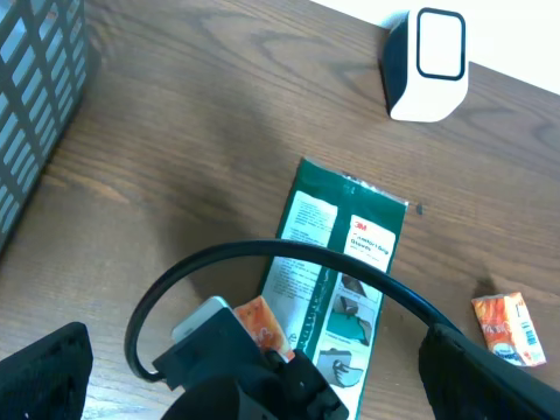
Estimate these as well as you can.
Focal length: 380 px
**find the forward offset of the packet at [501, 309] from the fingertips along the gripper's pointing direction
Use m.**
0.252m

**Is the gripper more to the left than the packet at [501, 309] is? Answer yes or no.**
yes

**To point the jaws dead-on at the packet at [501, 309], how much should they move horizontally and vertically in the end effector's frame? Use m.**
right: 0.270m, down: 0.206m

